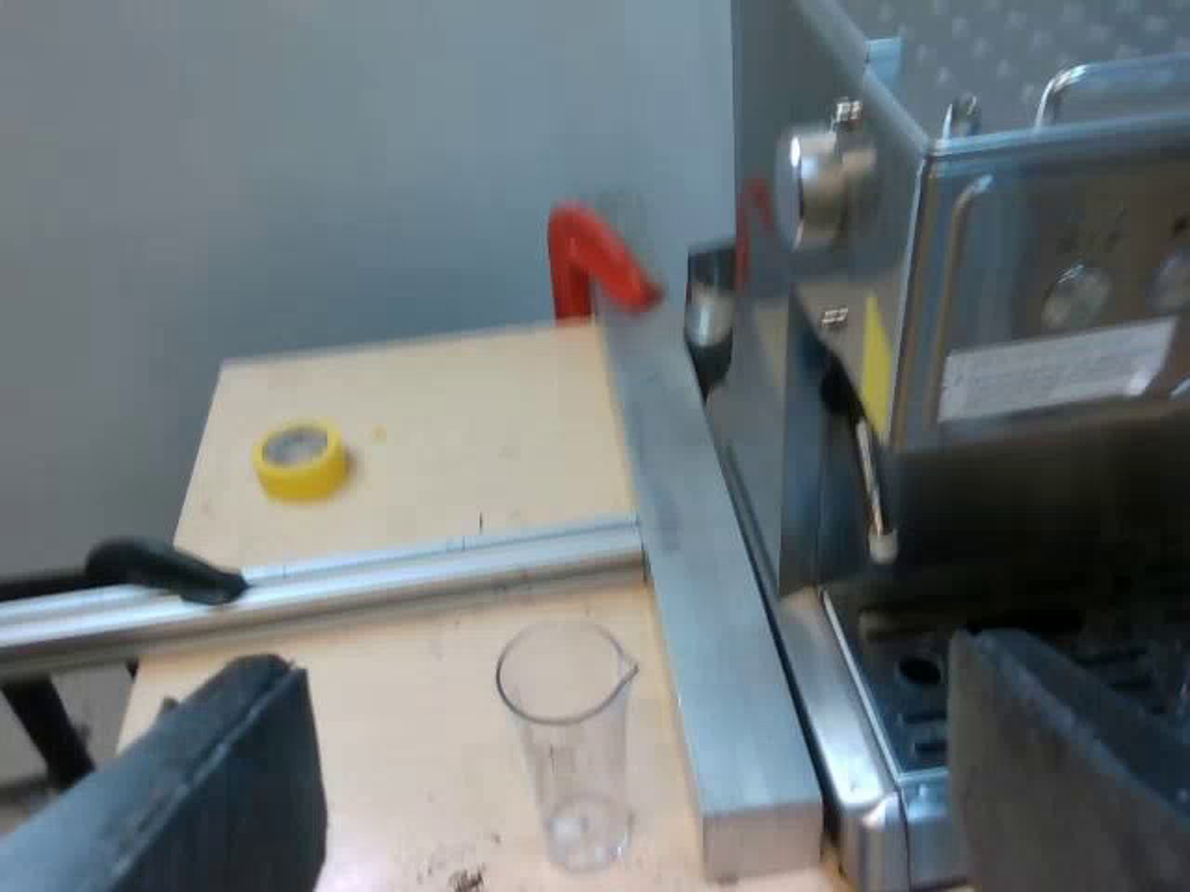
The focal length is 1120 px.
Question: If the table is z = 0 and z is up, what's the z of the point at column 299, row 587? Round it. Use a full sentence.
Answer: Measured up from the table, the point at column 299, row 587 is at 0.03 m.

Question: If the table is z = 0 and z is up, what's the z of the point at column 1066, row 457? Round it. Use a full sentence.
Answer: Relative to the table, the height of the point at column 1066, row 457 is 0.11 m.

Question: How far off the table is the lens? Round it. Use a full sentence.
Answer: The camera is 0.46 m above the table.

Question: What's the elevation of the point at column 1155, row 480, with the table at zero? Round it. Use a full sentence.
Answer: Measured up from the table, the point at column 1155, row 480 is at 0.09 m.

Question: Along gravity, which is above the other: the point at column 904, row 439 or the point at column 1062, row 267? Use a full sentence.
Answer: The one that's higher is the point at column 1062, row 267.

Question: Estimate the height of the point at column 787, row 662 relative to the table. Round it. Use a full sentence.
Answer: Relative to the table, the height of the point at column 787, row 662 is 0.05 m.

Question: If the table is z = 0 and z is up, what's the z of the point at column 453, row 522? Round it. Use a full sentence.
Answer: Relative to the table, the height of the point at column 453, row 522 is 0.00 m.

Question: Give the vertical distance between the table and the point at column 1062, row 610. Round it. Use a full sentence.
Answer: Relative to the table, the height of the point at column 1062, row 610 is 0.05 m.

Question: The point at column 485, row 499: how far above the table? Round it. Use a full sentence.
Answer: The point at column 485, row 499 is 0.00 m above the table.

